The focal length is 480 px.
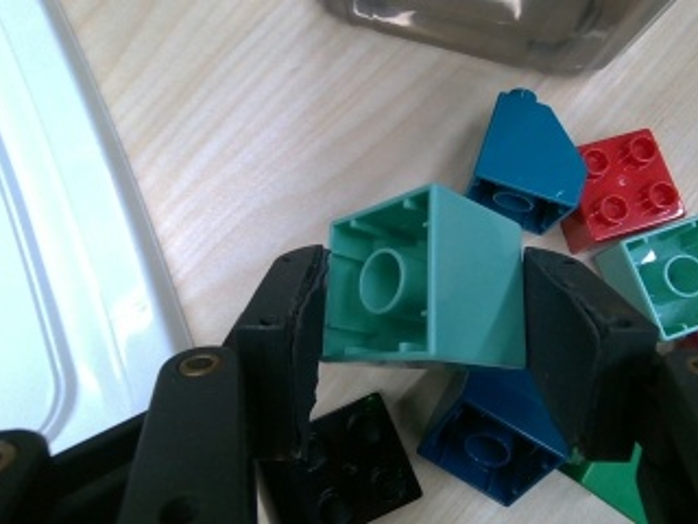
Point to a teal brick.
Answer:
(424, 280)

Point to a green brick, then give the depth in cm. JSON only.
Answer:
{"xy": [603, 477], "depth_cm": 11.5}

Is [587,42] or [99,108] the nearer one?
[587,42]

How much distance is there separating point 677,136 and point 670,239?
0.050m

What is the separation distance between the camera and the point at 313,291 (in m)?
0.087

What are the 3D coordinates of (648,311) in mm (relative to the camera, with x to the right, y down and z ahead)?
(88, 14, 132)

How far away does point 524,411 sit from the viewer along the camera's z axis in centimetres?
12.1

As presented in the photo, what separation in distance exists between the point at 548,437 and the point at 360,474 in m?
0.051

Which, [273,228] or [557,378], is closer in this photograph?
[557,378]

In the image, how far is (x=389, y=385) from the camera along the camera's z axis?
6.16 inches

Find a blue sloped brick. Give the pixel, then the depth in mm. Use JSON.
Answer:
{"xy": [526, 153], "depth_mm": 137}

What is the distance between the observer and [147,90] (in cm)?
18.7

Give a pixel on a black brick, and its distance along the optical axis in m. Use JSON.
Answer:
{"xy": [352, 448], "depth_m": 0.132}

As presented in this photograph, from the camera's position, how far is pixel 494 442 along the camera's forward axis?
0.441ft

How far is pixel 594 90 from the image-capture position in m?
0.172

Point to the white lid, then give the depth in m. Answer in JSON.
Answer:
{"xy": [20, 219], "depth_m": 0.172}

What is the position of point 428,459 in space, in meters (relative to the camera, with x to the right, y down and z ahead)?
(0.023, 0.057, 0.136)

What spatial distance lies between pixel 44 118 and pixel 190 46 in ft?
0.194

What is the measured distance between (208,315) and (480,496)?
108 millimetres

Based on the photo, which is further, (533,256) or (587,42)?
(587,42)

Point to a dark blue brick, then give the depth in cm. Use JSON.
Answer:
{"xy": [487, 435], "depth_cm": 12.9}

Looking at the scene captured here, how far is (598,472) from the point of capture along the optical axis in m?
0.115

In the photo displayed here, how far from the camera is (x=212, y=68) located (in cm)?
18.7
